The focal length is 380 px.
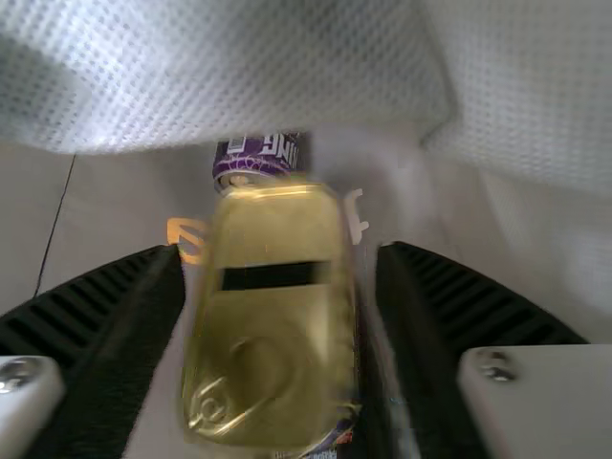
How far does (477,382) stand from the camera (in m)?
0.061

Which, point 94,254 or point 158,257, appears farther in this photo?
point 94,254

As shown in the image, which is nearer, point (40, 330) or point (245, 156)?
point (40, 330)

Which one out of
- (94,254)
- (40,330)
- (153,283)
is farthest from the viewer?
(94,254)

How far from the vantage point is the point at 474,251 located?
0.808ft

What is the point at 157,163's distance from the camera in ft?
0.980

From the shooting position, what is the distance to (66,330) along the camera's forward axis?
7.8 cm

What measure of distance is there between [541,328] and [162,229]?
0.252 m

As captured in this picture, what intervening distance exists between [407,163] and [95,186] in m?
0.241

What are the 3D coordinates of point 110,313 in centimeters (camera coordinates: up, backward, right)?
(-1.9, -8.5, -4.5)

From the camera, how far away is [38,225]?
0.270 metres

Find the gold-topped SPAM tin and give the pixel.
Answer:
[273, 335]

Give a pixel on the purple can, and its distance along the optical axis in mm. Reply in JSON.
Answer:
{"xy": [254, 159], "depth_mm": 223}

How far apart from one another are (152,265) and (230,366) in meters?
0.040

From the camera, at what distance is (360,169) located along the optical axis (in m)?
0.282

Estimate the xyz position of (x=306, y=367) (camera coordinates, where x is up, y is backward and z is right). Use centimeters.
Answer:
(-4.2, -11.5, 0.0)

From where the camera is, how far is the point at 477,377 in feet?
0.203

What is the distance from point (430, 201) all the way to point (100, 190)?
9.77 inches

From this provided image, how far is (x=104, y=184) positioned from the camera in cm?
29.1
